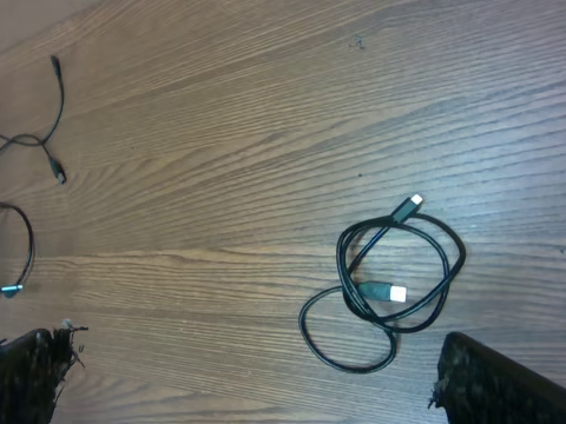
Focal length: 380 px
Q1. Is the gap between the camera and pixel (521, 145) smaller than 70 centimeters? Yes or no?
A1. Yes.

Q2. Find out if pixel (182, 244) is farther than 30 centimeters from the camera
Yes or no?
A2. Yes.

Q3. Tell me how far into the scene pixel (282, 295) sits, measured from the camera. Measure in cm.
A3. 39.3 centimeters.

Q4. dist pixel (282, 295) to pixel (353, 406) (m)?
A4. 0.121 meters.

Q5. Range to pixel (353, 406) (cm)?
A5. 35.7 centimeters.

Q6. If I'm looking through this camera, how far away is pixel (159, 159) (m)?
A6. 0.474 meters.

